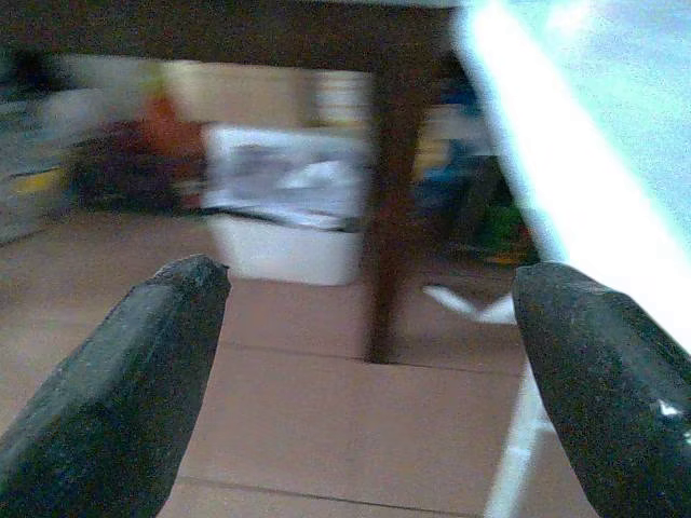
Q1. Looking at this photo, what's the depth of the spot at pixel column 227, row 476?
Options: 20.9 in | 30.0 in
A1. 30.0 in

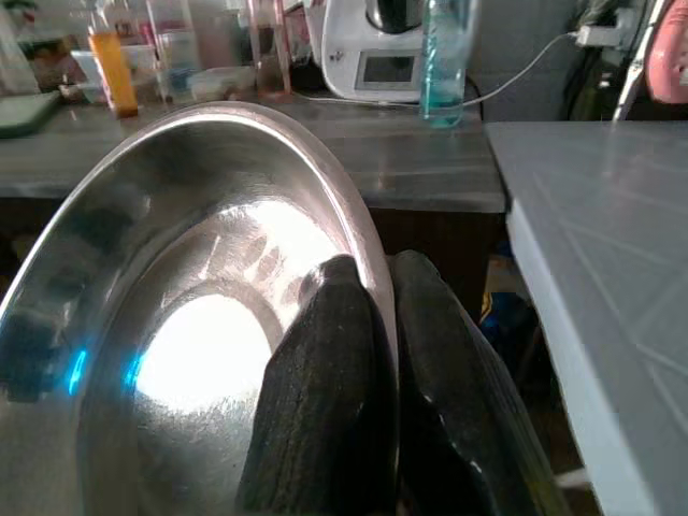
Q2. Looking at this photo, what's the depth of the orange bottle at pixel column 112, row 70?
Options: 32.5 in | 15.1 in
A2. 32.5 in

